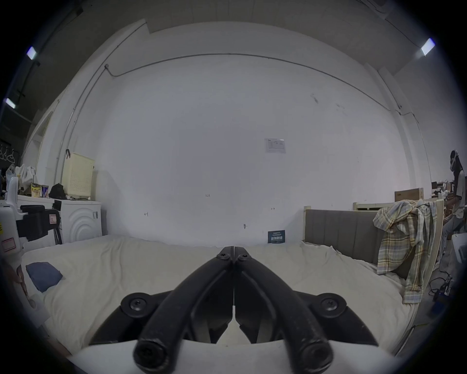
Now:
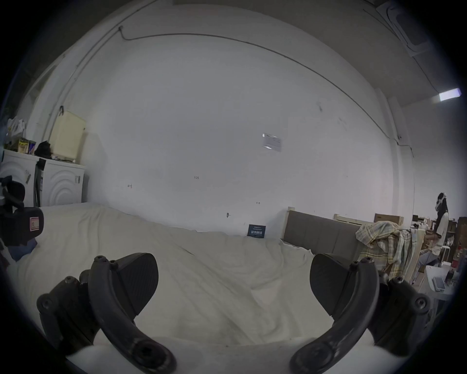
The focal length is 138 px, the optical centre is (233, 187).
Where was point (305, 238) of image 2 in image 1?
[325, 235]
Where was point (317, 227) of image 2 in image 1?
[334, 221]
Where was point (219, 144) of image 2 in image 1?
[224, 159]
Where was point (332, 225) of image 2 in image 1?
[350, 217]
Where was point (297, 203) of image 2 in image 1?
[313, 200]
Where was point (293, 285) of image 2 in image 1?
[315, 287]
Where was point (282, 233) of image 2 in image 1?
[303, 234]
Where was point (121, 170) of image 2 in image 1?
[135, 200]
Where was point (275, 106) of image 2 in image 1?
[270, 108]
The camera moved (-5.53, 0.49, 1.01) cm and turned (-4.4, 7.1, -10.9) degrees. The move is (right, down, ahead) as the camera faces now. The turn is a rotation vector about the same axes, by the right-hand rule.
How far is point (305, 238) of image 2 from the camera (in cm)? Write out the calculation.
Match in image 1: (325, 235)
Lens distortion: too large to triangulate
Depth by eye ≈ 92.0 cm
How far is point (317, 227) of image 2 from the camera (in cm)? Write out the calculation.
Match in image 1: (334, 221)
Lens distortion: too large to triangulate
Depth by eye ≈ 84.1 cm
